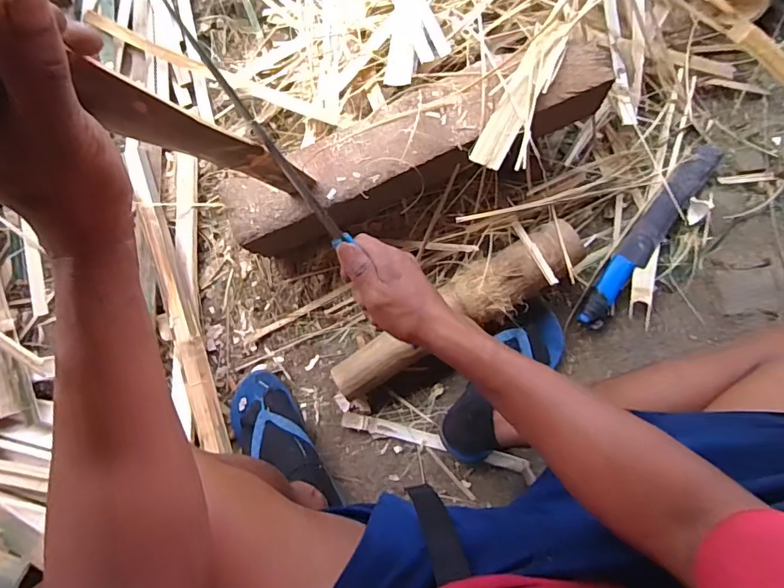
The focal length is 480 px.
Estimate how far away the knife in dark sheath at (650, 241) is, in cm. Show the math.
Opposite edges: (711, 146), (581, 325)
True span ≈ 35.9 cm
Apparent span = √((711 - 581)² + (325 - 146)²) = 221 px
Distance = focal length × true span / apparent span = 480 × 35.9 / 221 = 78.0 cm
